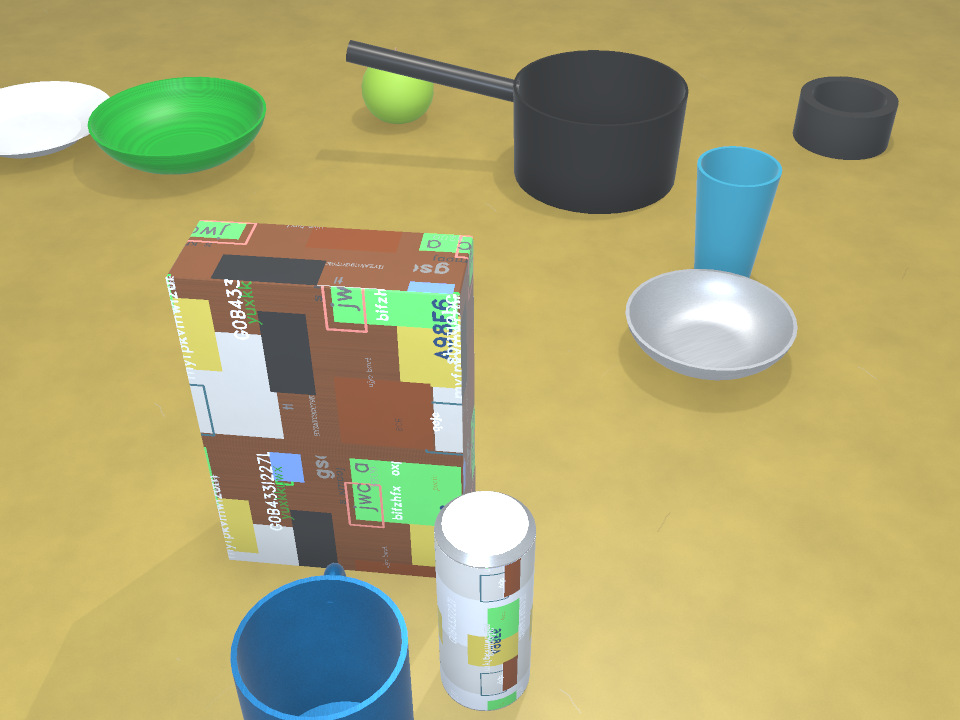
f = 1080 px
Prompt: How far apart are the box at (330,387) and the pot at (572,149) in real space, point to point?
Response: Around 0.486 m.

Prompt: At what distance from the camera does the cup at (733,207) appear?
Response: Approximately 0.888 m.

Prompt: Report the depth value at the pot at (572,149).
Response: Looks like 1.011 m.

